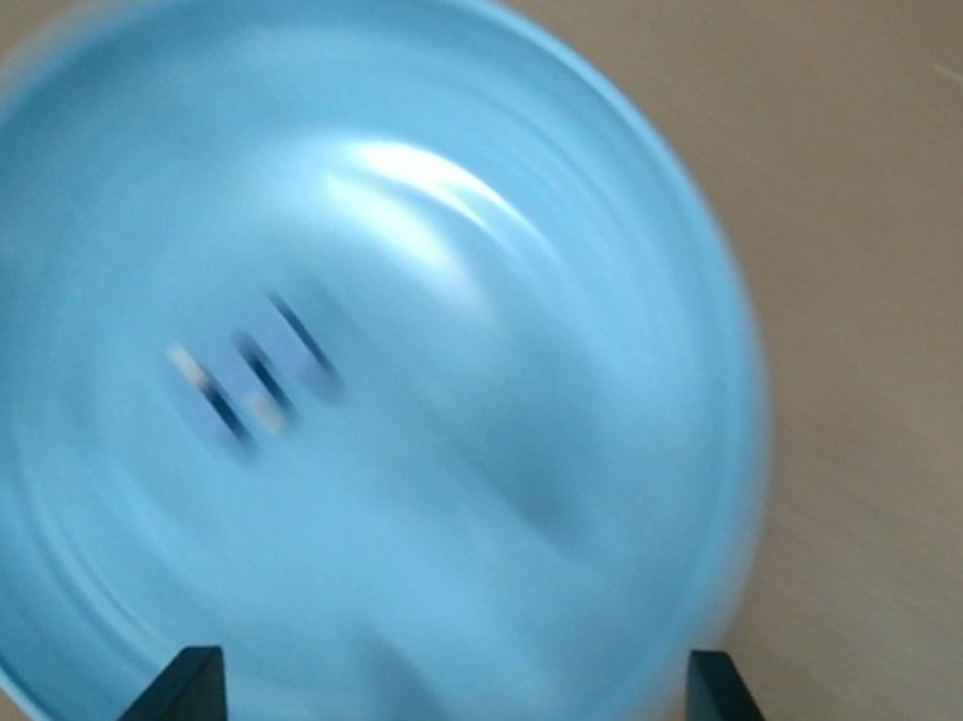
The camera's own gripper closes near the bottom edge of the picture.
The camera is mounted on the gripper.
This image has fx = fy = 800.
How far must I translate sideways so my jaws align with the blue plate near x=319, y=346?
left 3.5 cm

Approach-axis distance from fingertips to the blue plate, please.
3.6 cm

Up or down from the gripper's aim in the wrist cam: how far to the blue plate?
up 7.2 cm

